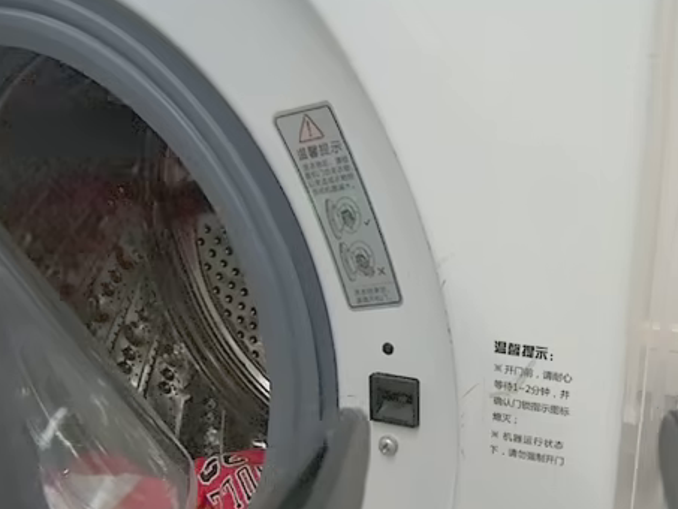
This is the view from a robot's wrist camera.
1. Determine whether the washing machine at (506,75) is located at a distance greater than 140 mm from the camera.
Yes.
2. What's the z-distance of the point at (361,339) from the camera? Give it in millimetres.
304 mm.
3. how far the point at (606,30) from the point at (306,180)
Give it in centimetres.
13.0 cm.
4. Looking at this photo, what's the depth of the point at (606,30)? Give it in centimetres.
21.5 cm.
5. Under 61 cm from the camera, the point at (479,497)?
Yes.
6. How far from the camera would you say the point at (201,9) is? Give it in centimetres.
29.8 cm.
